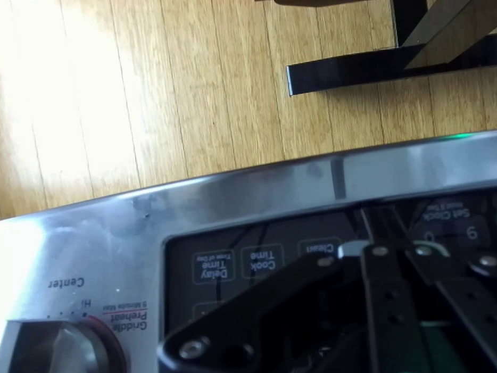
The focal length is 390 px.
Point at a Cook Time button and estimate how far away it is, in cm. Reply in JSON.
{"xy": [261, 257], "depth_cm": 17.7}
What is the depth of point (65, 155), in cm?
110.8
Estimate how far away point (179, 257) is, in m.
0.178
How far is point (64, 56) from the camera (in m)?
1.088
